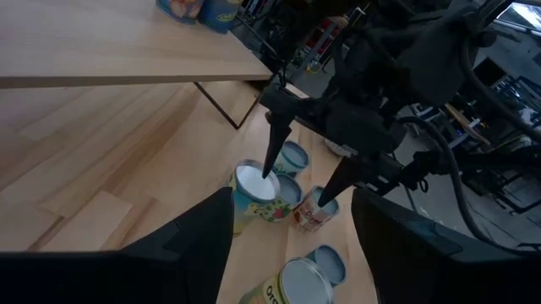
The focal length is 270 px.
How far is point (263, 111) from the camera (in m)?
0.721
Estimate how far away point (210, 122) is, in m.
0.558
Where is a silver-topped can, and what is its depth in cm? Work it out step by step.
Location: (256, 190)
Edge pixels: (229, 178), (259, 210)
Span in the image = sqrt((259 - 229)**2 + (210 - 178)**2) = 44 px
Physical span ~ 5.7 cm
Depth = focal length * physical span / span in the image = 270 * 5.7 / 44 = 35.0 cm
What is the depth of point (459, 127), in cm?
394.2
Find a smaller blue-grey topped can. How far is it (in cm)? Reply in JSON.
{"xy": [292, 161], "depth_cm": 47.3}
